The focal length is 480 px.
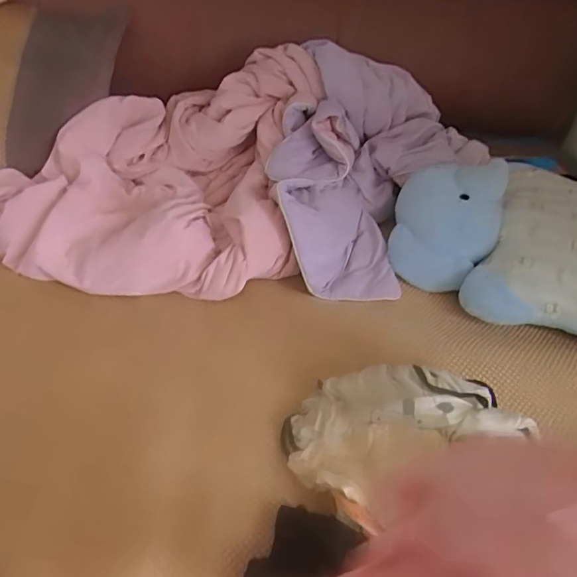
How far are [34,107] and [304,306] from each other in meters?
0.73

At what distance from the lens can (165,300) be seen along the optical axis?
0.79 m

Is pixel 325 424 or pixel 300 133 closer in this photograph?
pixel 325 424

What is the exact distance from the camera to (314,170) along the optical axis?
857 millimetres

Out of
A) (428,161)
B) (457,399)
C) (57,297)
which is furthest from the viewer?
(428,161)

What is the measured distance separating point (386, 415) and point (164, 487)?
1.499 feet

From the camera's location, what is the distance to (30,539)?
2.612 feet

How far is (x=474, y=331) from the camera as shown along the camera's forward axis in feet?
2.46

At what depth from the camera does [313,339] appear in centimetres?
74.6

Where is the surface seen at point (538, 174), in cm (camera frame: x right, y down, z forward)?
(45.2, -20.7, 87.6)

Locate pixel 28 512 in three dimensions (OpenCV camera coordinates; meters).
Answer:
(-0.435, 0.375, 0.809)

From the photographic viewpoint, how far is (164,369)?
32.56 inches

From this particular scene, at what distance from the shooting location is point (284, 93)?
918 mm

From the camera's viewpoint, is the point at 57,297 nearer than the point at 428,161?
Yes

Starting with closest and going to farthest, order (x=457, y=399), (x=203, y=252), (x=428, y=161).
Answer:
(x=457, y=399)
(x=203, y=252)
(x=428, y=161)

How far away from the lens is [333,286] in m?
0.77

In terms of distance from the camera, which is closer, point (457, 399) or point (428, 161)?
point (457, 399)

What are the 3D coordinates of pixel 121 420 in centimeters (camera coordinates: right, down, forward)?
(-29.1, 22.9, 84.3)

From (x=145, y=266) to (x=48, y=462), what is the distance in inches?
15.53

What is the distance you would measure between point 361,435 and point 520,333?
0.33m

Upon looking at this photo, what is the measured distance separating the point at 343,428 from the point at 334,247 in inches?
12.27

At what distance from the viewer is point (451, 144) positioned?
940mm

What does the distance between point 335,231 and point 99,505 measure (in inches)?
24.12
